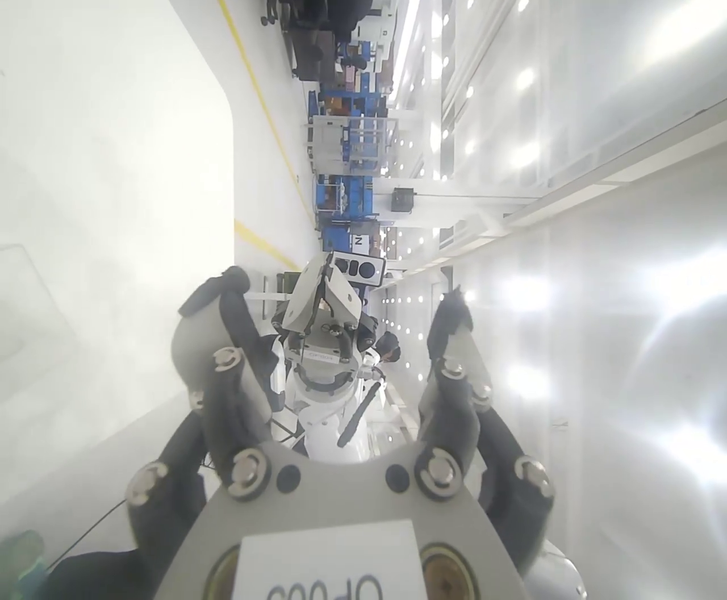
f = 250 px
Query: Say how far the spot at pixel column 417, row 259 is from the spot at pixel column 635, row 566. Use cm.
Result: ~614.3 centimetres
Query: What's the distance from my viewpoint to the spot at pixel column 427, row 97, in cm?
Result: Depth: 576.1 centimetres.
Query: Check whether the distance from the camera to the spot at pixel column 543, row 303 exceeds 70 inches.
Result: Yep
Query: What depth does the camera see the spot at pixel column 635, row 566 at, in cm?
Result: About 317.7 centimetres.
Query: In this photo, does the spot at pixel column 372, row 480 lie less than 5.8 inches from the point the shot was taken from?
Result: Yep
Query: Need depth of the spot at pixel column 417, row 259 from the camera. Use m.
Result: The depth is 7.042 metres.
